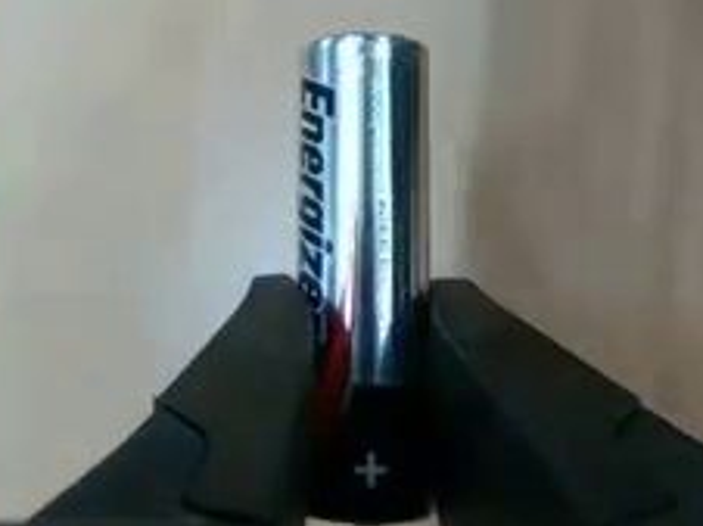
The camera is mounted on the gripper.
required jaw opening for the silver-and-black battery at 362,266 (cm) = 1.3
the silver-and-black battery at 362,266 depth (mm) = 98
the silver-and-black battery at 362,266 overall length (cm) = 4.7
